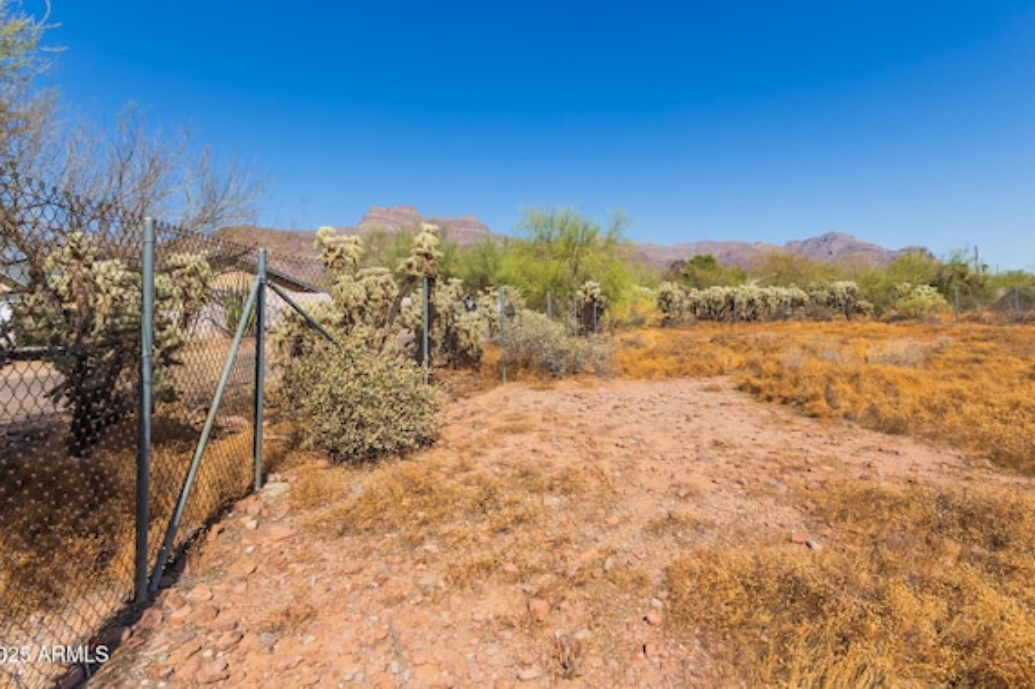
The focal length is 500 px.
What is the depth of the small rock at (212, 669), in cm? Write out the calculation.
Edges: (196, 673), (229, 673)
Actual size ≈ 15.4 cm
Apparent size = 229 − 196 = 33 px
Distance from the camera = focal length × actual size ÷ apparent size = 500 × 15.4 ÷ 33 = 233.3 cm
